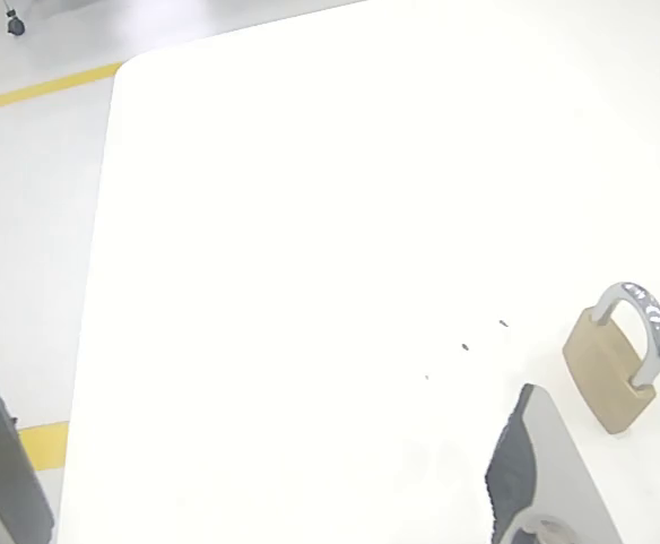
The distance from the camera to the padlock located at <616, 370> comes out to 22.3 centimetres.
Measured from the camera, the farther of the surface at <228, 368> and the surface at <156, 508> is the surface at <228, 368>.
As for the surface at <448, 351> and the surface at <324, 61>, the farther away is the surface at <324, 61>.
